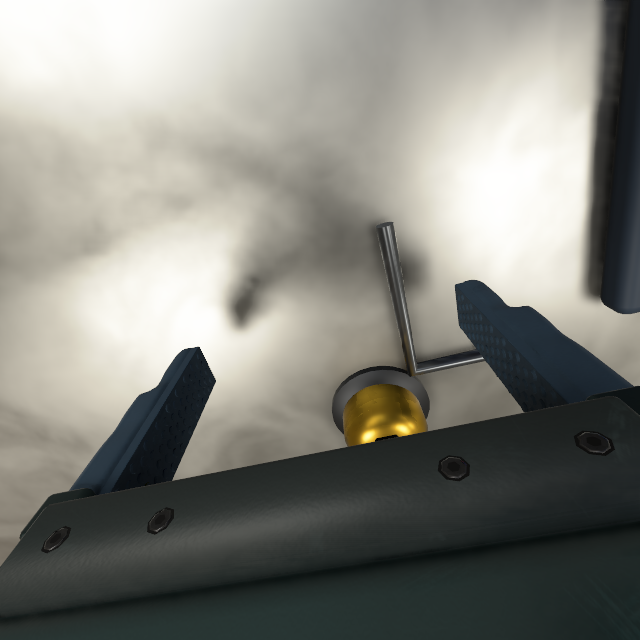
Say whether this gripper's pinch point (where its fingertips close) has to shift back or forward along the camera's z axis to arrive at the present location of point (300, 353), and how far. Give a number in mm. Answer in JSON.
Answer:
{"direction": "forward", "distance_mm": 37}

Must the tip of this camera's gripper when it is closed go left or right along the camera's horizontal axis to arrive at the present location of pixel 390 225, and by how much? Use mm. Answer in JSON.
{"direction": "right", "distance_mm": 27}

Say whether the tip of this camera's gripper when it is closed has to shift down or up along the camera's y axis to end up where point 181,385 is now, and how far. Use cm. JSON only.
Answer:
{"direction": "down", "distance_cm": 1.8}

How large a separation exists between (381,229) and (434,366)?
79 millimetres

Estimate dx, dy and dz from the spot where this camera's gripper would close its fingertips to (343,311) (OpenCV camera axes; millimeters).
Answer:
(9, -11, 25)

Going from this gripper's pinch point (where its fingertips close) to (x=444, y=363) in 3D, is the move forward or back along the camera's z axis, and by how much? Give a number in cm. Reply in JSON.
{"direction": "forward", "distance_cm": 3.1}

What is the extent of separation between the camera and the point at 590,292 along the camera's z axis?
6.79 inches

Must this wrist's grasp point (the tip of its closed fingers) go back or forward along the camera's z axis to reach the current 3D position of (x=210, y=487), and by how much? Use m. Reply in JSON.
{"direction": "back", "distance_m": 0.088}

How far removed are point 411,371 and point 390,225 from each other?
7.8 centimetres

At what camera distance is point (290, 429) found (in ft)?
0.70

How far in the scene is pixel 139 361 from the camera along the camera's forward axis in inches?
7.55

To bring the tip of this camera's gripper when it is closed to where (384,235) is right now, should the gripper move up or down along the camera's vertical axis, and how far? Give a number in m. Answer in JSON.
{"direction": "up", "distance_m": 0.044}

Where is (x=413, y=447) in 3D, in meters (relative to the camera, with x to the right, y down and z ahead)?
(0.016, 0.022, 0.060)

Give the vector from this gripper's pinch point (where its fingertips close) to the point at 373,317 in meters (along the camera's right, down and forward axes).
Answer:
(0.024, -0.008, 0.027)

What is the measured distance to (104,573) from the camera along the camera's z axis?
2.17 inches

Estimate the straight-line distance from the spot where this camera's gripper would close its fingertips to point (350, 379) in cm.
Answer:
4.9

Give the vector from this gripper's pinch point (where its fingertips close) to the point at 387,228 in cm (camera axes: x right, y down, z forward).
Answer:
(2.6, -4.6, -0.1)

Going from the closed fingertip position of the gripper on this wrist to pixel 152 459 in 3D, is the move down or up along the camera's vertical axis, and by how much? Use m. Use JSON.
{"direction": "down", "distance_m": 0.036}

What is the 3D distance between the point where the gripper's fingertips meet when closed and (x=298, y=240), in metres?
0.05
